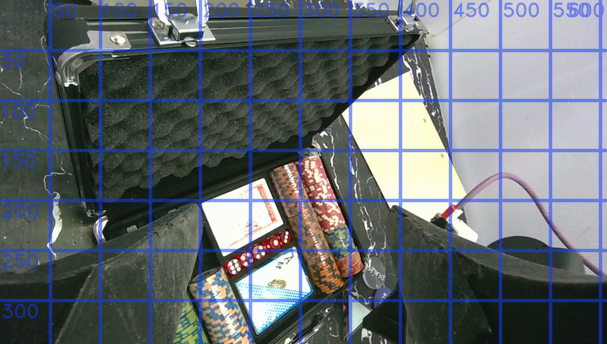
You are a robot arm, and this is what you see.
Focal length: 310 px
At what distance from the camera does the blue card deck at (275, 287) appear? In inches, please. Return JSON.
{"answer_in": 14.7}
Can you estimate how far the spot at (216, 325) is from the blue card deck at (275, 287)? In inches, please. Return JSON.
{"answer_in": 3.4}
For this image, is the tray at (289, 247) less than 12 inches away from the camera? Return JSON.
{"answer": false}
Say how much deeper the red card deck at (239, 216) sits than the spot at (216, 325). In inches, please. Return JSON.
{"answer_in": 2.3}
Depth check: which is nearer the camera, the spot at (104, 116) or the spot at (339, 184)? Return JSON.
{"answer": "spot at (104, 116)"}
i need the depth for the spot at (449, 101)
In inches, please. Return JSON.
{"answer_in": 31.6}
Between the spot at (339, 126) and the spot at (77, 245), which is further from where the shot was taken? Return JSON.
{"answer": "spot at (339, 126)"}
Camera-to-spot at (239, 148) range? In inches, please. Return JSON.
{"answer_in": 14.0}
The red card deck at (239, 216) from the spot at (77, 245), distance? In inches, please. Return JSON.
{"answer_in": 6.4}
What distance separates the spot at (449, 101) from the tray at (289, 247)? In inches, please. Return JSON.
{"answer_in": 25.1}
